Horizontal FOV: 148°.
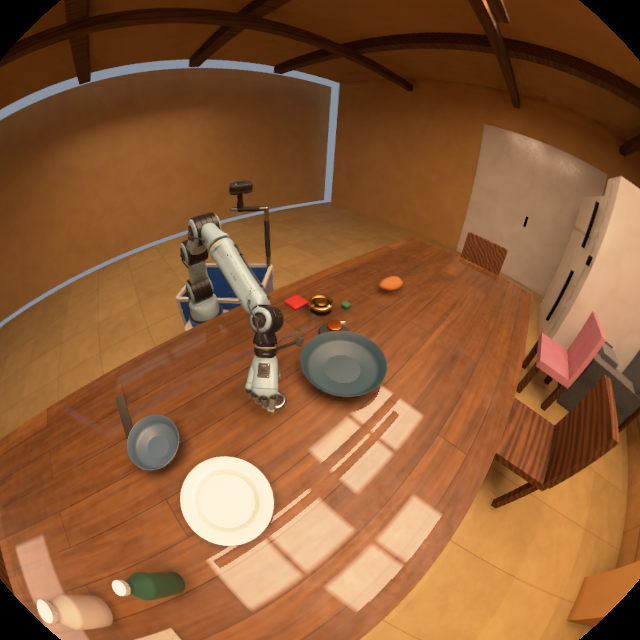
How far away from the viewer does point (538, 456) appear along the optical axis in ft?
2.636

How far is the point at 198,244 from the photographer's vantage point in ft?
2.529

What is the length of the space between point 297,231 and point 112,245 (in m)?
3.608

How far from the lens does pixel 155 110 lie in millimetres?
2553

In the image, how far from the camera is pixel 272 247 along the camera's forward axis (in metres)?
3.675

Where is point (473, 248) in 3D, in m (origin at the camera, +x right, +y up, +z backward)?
(1.512, 0.704, -2.052)

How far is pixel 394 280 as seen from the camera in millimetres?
1319

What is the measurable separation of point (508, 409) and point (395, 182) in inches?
202.37

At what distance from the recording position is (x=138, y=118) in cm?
243.2

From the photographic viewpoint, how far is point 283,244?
3.784 m

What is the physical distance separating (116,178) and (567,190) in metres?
7.595

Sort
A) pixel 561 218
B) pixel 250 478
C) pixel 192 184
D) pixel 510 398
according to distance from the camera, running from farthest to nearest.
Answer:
pixel 192 184 → pixel 561 218 → pixel 510 398 → pixel 250 478

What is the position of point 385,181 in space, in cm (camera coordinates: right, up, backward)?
(143.9, 304.2, -474.1)

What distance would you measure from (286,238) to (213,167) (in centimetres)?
235.6

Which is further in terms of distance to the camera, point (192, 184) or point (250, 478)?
point (192, 184)

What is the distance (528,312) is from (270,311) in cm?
172.4

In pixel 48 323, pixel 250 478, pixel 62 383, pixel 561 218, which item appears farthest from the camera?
pixel 561 218

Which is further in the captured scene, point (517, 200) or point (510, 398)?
point (517, 200)

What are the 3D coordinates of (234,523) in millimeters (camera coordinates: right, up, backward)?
(-217, -516, -454)

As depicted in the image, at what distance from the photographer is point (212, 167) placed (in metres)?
4.048

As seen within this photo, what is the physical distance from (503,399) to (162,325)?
2720 millimetres

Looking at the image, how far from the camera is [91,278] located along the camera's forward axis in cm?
289.1
